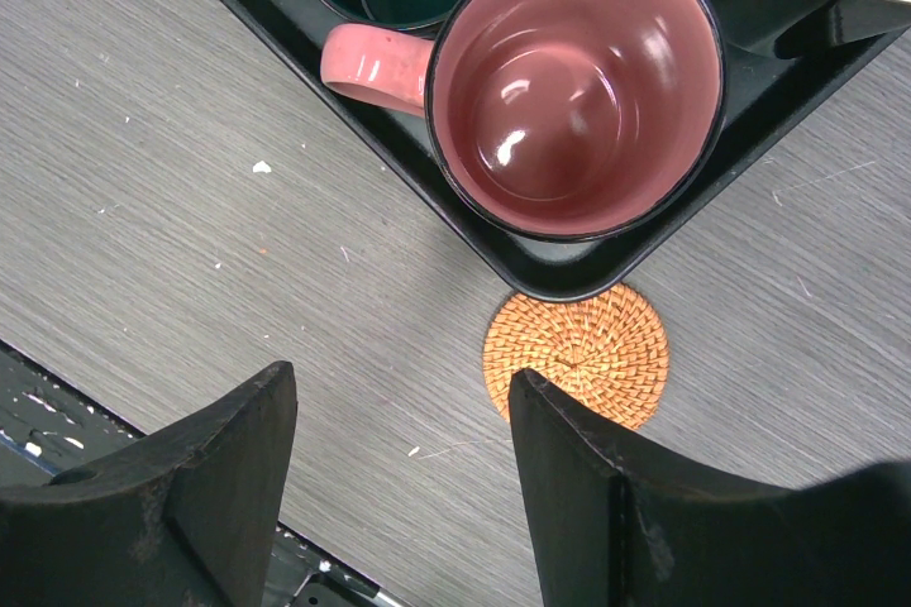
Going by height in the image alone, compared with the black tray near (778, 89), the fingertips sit lower.
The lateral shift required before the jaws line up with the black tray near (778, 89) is 17.3 cm to the right.
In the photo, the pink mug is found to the right of the gripper.
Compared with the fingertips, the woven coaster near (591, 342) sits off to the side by 9.8 cm to the right.
